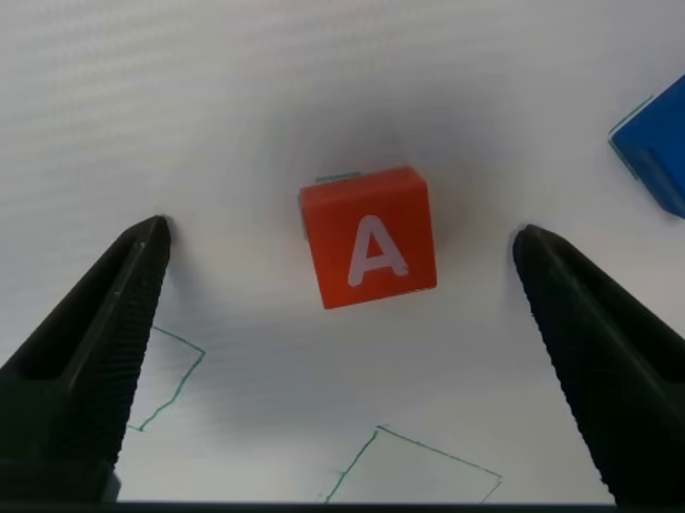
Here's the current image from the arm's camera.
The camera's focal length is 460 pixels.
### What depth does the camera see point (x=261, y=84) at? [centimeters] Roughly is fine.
9 centimeters.

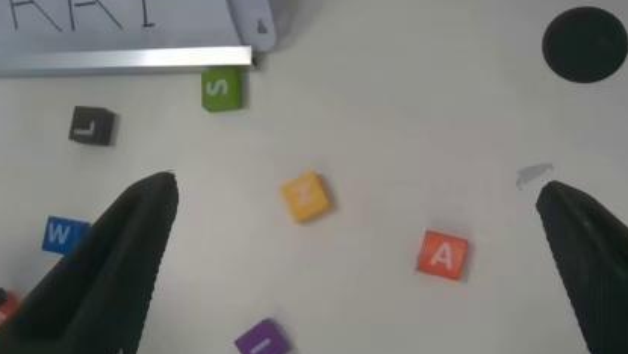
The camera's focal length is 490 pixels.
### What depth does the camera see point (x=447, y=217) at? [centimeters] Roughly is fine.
36 centimeters.

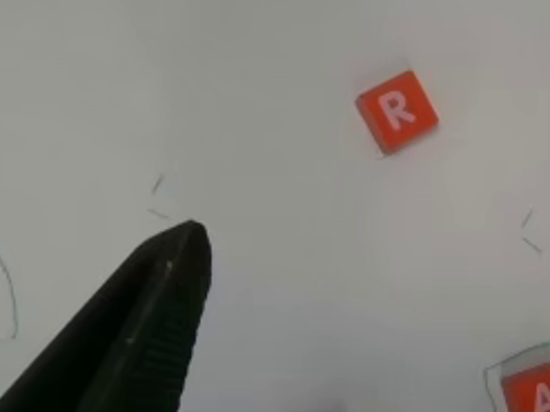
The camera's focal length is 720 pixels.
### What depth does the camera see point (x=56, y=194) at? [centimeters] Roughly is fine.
35 centimeters.

